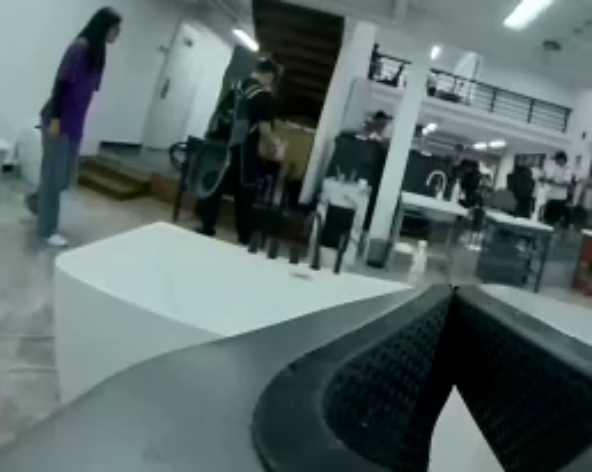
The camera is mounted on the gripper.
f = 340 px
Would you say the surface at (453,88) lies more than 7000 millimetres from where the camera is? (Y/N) N
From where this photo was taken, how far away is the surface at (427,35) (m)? It's 3.137 metres away.
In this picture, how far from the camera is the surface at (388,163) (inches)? Its depth is about 139.6 inches.
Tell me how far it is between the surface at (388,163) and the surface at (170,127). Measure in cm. Estimated: 388.9 centimetres.
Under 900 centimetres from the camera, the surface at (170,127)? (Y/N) Y
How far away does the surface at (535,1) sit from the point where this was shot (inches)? Close to 64.6 inches.
